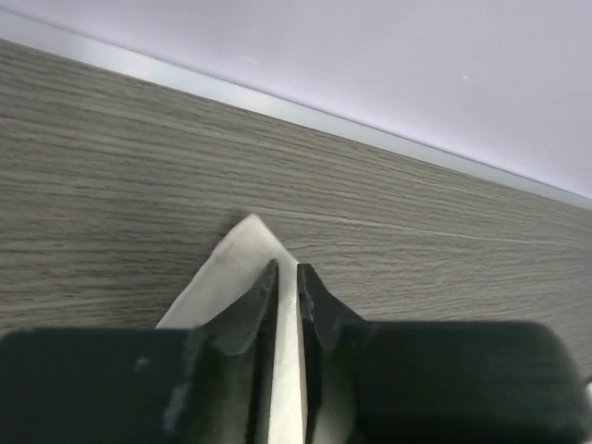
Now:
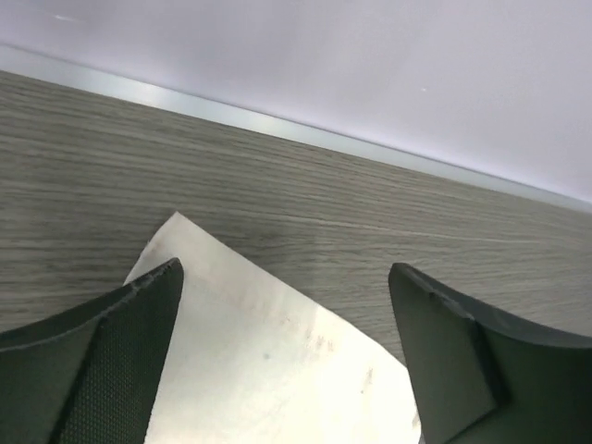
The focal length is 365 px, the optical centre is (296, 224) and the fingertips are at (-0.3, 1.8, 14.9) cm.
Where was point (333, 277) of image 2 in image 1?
[356, 281]
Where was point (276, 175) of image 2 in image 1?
[298, 168]
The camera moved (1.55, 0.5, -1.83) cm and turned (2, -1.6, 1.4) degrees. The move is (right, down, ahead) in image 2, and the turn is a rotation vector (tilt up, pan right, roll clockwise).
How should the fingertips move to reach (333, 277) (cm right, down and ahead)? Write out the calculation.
Same point in image 1: (356, 281)
Lens distortion: small
With the camera's turn undone = (356, 281) rotated by (-2, 1.6, -1.4) degrees = (368, 293)
Disparity in x = 368 - 333 = 35 px
Pixels from centre = 368 - 296 = 72 px
Depth = (focal length × move right - pixels from centre × move ahead) / disparity = (365 × 1.55 - 72 × (-1.83)) / 35 = (565.75 - (-131.76)) / 35 = 697.51 / 35 = 19.9 cm
Right of the camera = (x - centre x) × depth / focal length = (333 - 296) × 19.9 / 365 = 2.0 cm
Down from the camera = (y - centre y) × depth / focal length = (277 - 224) × 19.9 / 365 = 2.9 cm
From the fingertips = (right, down, depth) - fingertips = (2.0, 2.9, 19.9) - (-0.3, 1.8, 14.9) = (2.3, 1.1, 5.0) cm
Between the fingers? no
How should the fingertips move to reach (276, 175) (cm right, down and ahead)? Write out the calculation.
Same point in image 1: (298, 168)
Lens distortion: small
With the camera's turn undone = (298, 168) rotated by (-2, 1.6, -1.4) degrees = (307, 181)
Disparity in x = 307 - 276 = 31 px
Pixels from centre = 307 - 296 = 11 px
Depth = (focal length × move right - pixels from centre × move ahead) / disparity = (365 × 1.55 - 11 × (-1.83)) / 31 = (565.75 - (-20.13)) / 31 = 585.88 / 31 = 18.9 cm
Right of the camera = (x - centre x) × depth / focal length = (276 - 296) × 18.9 / 365 = -1.0 cm
Down from the camera = (y - centre y) × depth / focal length = (175 - 224) × 18.9 / 365 = -2.5 cm
From the fingertips = (right, down, depth) - fingertips = (-1.0, -2.5, 18.9) - (-0.3, 1.8, 14.9) = (-0.7, -4.3, 4.0) cm
Between the fingers? no
